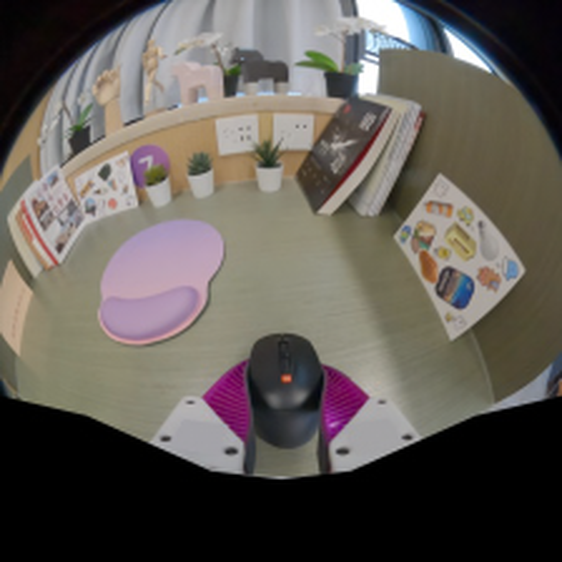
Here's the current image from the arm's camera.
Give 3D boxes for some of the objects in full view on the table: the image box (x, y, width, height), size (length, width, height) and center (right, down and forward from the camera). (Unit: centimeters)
1. purple mouse pad: [98, 221, 125, 125], [23.4, 22.1, 2.4], [-19.9, -1.7, 28.8] cm

